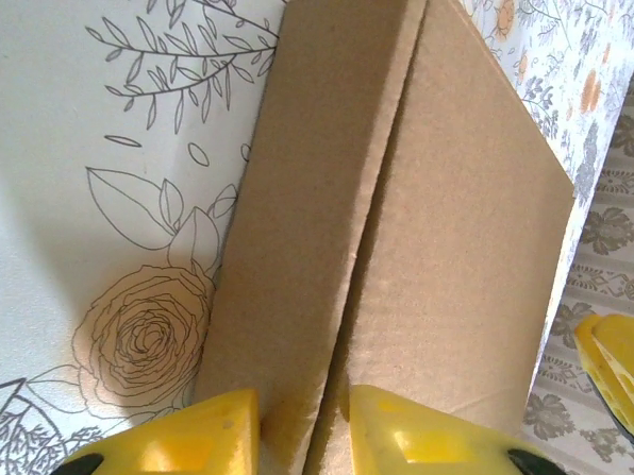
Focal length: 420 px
- Can you tell me the distance from the gripper's fingers to the paper box at (405, 199) (inches)?
- 2.1 in
